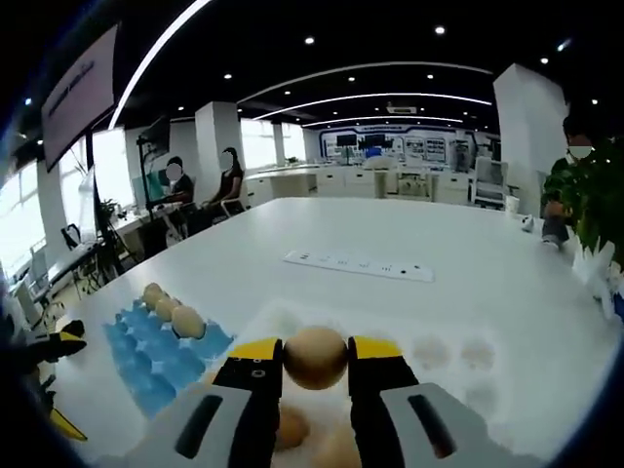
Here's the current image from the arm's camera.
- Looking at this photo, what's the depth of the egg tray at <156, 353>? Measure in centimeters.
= 16.5
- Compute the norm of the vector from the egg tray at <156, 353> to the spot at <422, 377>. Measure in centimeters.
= 28.6
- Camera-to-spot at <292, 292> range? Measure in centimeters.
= 33.2
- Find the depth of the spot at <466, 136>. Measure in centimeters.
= 455.5
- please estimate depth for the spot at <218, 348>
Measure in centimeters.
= 18.8
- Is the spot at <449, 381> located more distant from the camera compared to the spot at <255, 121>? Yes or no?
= No
